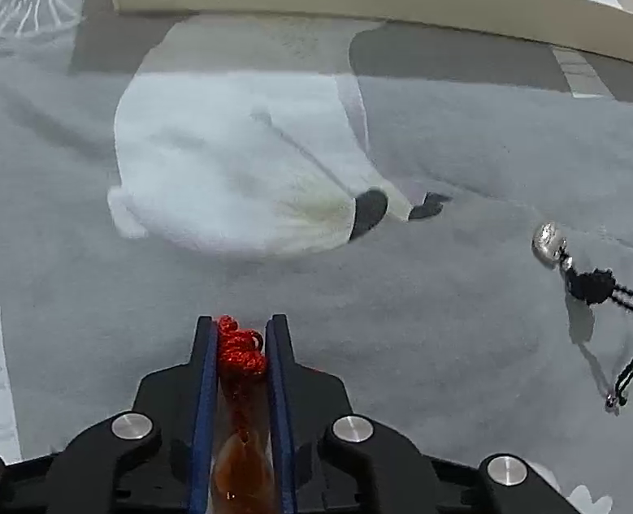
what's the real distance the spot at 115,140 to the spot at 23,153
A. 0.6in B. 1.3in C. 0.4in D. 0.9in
B
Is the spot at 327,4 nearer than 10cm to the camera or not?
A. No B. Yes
A
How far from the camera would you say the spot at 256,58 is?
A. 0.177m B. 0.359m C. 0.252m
A
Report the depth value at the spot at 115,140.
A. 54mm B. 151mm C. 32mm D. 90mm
B
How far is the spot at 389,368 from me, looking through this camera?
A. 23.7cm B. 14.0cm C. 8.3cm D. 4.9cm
B
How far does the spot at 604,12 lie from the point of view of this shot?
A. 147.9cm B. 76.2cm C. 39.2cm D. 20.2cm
D
